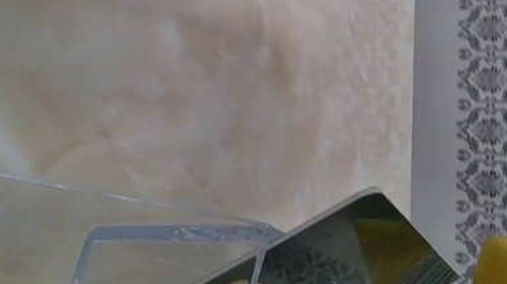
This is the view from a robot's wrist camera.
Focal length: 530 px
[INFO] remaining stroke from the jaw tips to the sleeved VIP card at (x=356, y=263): 2 centimetres
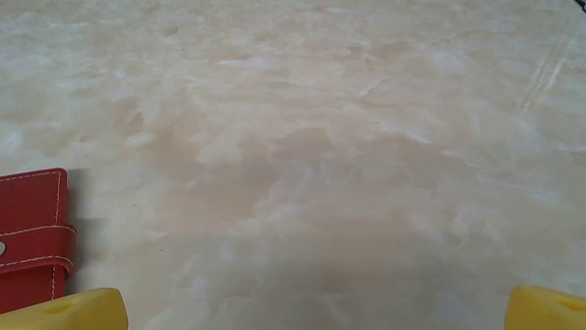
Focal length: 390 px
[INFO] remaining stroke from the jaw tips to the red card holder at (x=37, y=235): 8 centimetres
